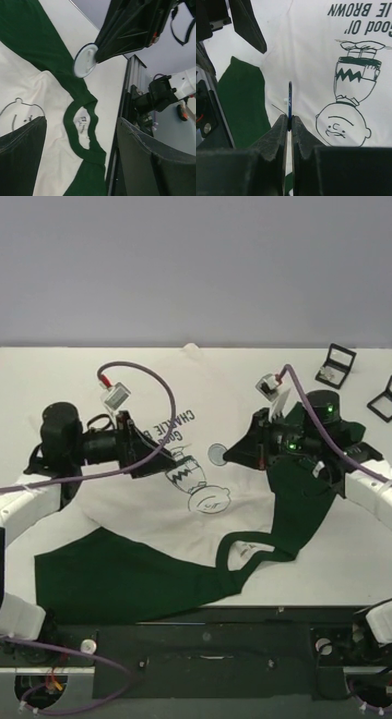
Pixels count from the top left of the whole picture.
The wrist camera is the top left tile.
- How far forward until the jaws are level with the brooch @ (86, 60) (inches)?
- About 3.3 in, forward only.
